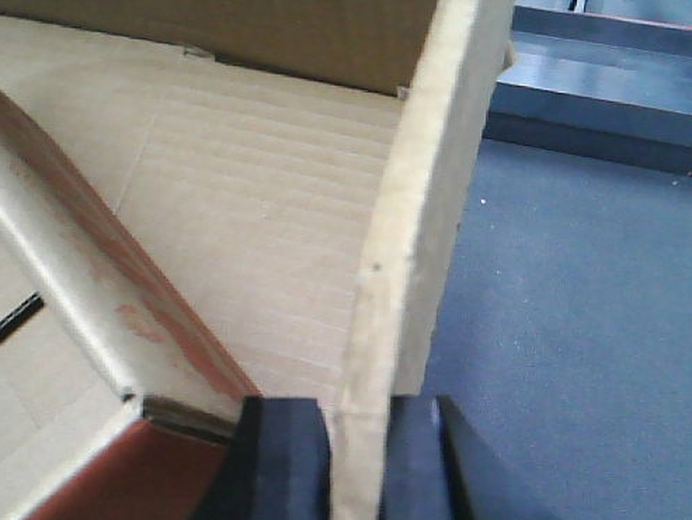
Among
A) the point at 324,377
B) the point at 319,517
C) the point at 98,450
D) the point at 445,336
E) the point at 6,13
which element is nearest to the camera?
the point at 319,517

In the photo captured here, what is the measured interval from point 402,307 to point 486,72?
6.1 cm

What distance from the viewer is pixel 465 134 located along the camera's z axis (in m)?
0.124

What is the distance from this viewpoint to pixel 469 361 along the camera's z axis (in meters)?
0.611

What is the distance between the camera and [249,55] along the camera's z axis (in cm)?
33.5

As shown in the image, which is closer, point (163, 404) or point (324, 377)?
point (163, 404)

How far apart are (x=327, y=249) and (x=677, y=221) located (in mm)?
382

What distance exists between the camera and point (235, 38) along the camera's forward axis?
326 millimetres

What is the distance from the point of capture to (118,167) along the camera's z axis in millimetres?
335

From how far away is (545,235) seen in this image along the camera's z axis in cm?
70.2

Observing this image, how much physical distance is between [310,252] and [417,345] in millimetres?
189

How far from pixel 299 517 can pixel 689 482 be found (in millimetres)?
537

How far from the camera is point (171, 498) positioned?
0.506 feet

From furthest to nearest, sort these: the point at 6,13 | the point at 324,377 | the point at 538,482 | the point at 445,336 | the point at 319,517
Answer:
the point at 445,336, the point at 538,482, the point at 6,13, the point at 324,377, the point at 319,517

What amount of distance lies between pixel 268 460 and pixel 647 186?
557 mm

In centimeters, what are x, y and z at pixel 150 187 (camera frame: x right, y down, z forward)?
(-9.2, -3.4, 32.8)

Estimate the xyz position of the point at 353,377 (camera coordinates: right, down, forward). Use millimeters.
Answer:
(1, 16, 96)

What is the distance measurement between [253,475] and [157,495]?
6.7 centimetres

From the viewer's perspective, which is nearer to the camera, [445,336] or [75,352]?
[75,352]

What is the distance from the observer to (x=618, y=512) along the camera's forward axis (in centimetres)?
51.5

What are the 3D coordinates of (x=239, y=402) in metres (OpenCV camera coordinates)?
(-0.026, 0.035, 0.169)

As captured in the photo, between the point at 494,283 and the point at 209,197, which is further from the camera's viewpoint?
the point at 494,283

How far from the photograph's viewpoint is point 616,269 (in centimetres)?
67.9
